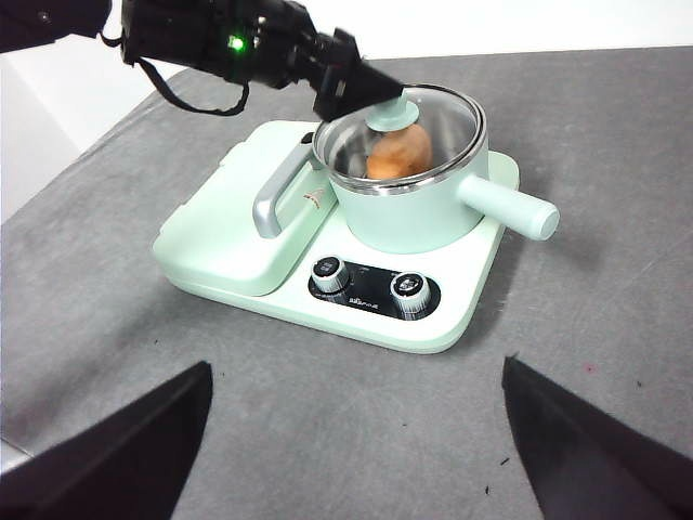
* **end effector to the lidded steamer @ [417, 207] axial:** 310 mm
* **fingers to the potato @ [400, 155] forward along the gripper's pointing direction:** 346 mm
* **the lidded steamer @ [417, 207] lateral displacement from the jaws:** 54 mm to the right
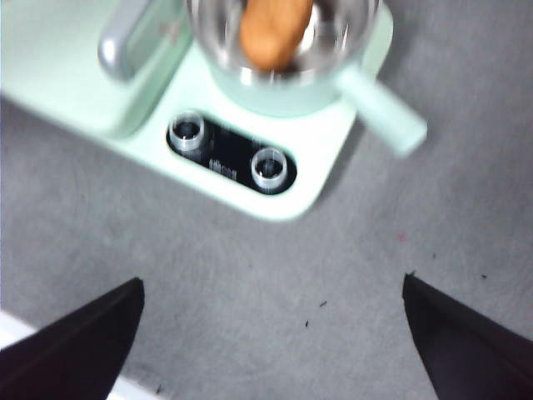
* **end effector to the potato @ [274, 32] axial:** 219 mm
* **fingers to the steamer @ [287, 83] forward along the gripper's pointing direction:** 199 mm
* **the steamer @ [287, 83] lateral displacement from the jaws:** 11 mm to the right
